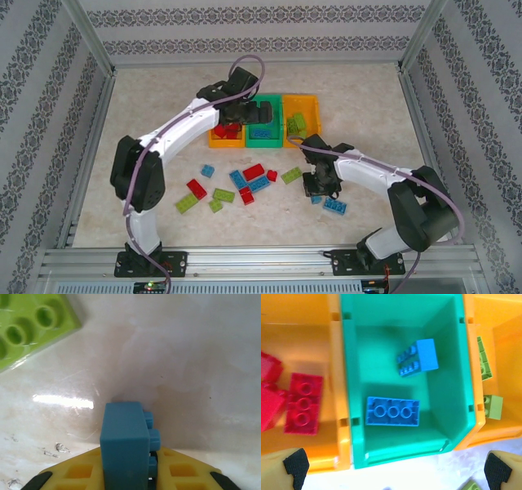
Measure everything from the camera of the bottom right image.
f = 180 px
Q: Is the gap between the fingertips and the green bin seen at [349, 372] smaller than 200 millimetres? Answer in JSON.
A: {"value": true}
